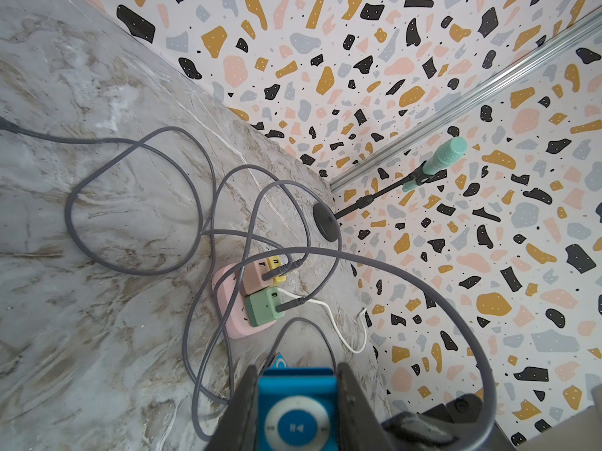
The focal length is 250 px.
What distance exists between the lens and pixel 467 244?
0.658 m

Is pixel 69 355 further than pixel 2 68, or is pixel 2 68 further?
pixel 2 68

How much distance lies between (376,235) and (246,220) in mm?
477

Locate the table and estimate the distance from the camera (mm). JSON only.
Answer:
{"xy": [54, 234], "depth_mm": 236}

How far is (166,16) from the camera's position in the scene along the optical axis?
0.443m

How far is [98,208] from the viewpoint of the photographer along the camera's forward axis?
0.277 meters

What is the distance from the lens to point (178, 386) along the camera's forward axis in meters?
0.269

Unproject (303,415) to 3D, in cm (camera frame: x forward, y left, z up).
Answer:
(7.8, -0.1, -5.6)

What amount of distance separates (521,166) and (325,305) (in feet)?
1.870

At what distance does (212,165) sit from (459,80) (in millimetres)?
674

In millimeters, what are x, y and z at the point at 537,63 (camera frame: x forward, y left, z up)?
(650, -575, 370)

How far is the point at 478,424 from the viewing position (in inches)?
4.50

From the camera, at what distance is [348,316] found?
2.096 feet

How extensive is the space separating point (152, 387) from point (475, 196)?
2.527ft

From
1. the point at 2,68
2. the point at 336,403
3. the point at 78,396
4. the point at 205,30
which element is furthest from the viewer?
the point at 205,30

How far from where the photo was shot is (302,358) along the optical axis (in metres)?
0.444

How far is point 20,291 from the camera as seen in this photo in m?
0.203

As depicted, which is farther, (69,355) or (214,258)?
(214,258)
